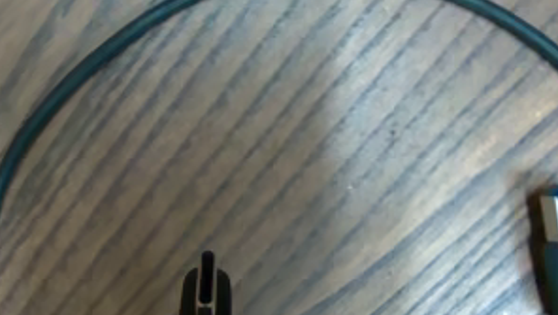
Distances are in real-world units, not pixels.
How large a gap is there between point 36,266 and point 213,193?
56mm

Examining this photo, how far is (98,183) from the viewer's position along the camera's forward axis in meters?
0.169

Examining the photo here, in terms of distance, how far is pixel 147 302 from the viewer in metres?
0.174

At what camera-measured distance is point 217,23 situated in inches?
6.52

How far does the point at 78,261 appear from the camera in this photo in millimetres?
172

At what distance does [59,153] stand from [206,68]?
0.048 m

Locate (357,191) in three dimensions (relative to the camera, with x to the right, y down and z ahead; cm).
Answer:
(2.1, 0.9, 17.3)

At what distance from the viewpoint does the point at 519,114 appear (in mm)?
173

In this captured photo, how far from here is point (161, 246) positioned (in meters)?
0.172

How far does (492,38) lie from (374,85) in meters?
0.034

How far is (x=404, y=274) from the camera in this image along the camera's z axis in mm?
177

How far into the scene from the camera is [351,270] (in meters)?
0.176

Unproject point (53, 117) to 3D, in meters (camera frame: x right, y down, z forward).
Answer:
(-0.063, -0.011, 0.167)

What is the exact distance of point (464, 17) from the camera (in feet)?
0.554

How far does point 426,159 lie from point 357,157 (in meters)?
0.019

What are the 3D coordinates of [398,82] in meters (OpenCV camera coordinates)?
(0.032, -0.021, 0.170)

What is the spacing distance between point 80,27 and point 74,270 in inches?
2.72

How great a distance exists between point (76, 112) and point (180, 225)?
0.043 meters
